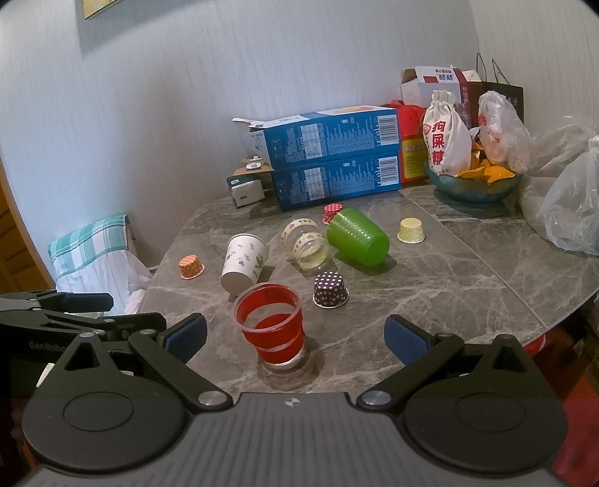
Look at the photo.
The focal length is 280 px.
| viewer distance to point <406, 238> | 451 millimetres |
| farther object (point <451, 348> | point <435, 78>) | point <435, 78> |
| range to point <482, 132> | 467 millimetres |
